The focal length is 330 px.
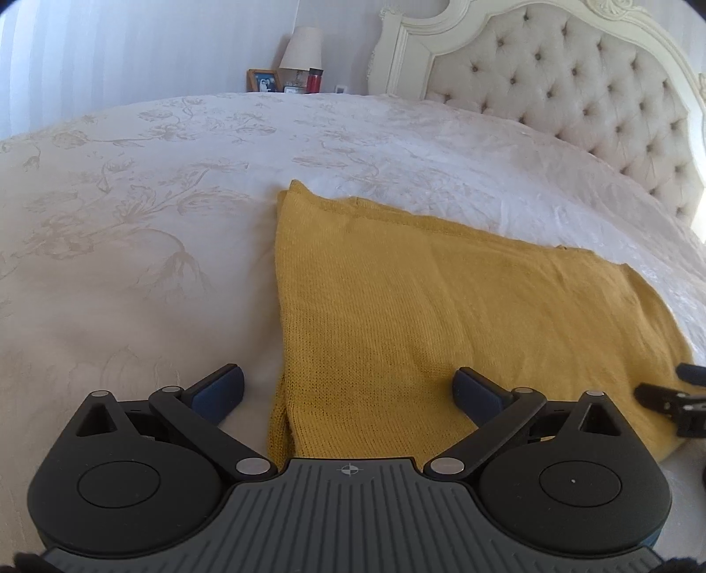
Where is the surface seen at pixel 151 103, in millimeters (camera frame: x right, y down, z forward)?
(-344, -328, 416)

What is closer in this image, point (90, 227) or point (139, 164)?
point (90, 227)

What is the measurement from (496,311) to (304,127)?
1.450ft

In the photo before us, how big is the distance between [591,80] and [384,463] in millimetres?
1402

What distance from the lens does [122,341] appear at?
0.11 meters

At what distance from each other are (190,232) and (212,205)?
0.04m

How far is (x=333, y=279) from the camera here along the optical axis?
0.526 feet

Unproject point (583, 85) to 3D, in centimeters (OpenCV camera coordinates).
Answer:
(87.2, -77.2, 78.8)

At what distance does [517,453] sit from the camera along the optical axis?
59 mm

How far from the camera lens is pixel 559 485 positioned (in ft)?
0.15

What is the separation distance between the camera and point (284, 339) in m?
0.12

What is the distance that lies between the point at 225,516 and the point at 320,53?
165.0 centimetres

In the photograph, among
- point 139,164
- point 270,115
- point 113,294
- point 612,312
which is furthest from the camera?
point 270,115

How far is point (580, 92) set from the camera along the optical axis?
2.649ft

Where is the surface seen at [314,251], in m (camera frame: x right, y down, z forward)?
(-0.019, -0.022, 0.175)

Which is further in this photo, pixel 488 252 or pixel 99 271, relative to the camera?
pixel 488 252

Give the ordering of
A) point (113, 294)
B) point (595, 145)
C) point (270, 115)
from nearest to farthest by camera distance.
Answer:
point (113, 294) → point (270, 115) → point (595, 145)

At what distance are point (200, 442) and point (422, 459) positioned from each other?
0.08 metres

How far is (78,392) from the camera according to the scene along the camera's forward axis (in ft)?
0.28

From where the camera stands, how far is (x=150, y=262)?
15.5cm

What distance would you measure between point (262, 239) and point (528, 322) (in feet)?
0.57

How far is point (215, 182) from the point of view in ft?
0.81

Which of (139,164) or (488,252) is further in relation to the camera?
(139,164)
